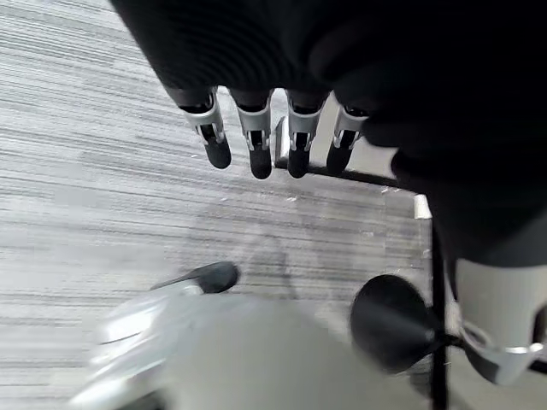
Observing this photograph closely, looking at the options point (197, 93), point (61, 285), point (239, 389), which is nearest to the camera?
point (197, 93)

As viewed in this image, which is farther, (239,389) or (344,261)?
(344,261)

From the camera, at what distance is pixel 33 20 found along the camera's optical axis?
1.853 feet

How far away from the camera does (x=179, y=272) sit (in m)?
0.566

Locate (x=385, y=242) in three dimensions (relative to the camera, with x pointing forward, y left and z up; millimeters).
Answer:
(707, -281, -58)

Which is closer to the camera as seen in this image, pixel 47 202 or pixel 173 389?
pixel 173 389

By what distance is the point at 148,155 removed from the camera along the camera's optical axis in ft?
1.904

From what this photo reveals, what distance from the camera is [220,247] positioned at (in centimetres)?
59.5

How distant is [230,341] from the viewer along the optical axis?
0.192m

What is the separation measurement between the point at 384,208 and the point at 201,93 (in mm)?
684

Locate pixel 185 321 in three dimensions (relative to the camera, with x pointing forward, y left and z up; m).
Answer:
(0.223, 0.078, -0.084)

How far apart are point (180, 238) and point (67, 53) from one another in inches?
18.29

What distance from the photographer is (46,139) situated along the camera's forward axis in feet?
1.776

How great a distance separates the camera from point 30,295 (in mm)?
503

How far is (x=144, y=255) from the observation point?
0.553 metres

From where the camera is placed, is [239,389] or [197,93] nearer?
[197,93]

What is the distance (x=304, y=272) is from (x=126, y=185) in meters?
0.437

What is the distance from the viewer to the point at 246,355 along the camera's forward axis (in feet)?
0.598

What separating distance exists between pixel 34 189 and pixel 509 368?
28.20 inches

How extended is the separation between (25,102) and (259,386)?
2.360 feet

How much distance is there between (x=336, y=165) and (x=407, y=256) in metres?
0.607

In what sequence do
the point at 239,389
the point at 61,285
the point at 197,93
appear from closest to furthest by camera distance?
the point at 197,93 < the point at 239,389 < the point at 61,285

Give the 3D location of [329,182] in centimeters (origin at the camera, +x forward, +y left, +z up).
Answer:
(68.6, -12.8, 9.8)
